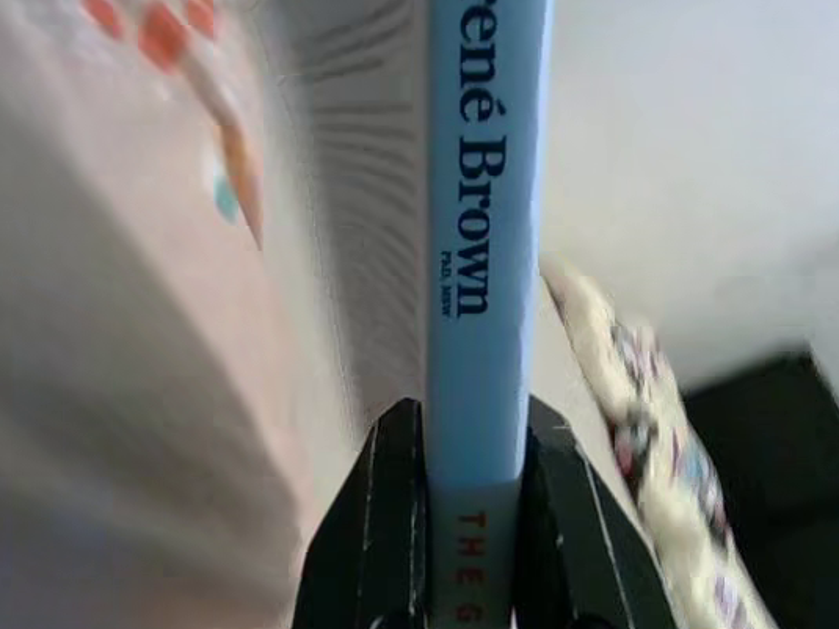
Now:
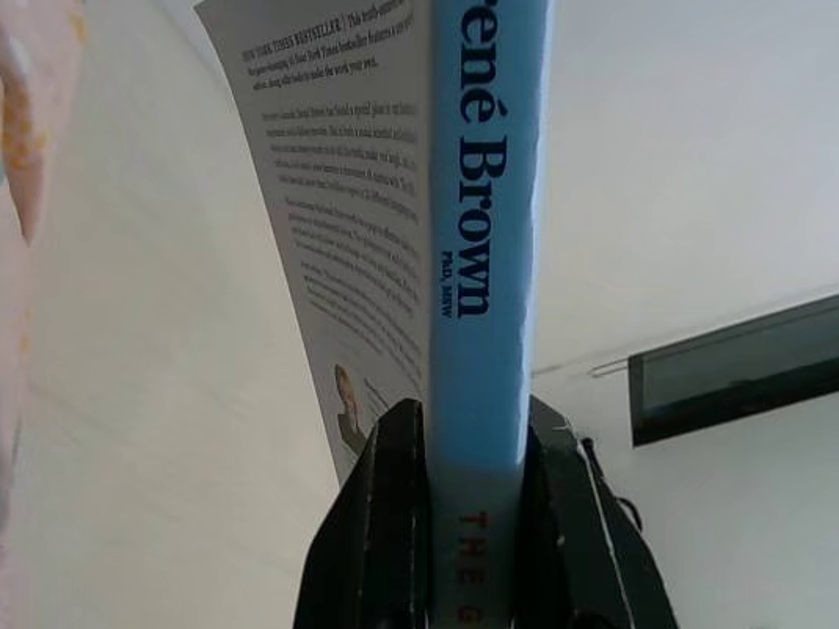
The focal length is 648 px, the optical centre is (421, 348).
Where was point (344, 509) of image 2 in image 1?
on the gripper
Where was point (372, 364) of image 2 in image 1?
hidden
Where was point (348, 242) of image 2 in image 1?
hidden
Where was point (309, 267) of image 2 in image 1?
hidden
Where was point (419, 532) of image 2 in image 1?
on the gripper
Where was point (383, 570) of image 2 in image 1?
on the gripper
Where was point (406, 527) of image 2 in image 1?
on the gripper
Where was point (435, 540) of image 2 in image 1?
on the gripper
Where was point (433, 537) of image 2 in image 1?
on the gripper
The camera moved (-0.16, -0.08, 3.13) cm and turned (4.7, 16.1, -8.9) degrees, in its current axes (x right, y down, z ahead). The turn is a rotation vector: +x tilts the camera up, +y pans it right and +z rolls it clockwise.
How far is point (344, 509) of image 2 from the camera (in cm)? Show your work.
In image 1: it moves with the camera, so can't triangulate
Estimated depth ≈ 7.5 cm
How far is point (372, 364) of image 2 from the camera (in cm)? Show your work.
In image 1: hidden, so can't triangulate
Estimated depth ≈ 15.1 cm
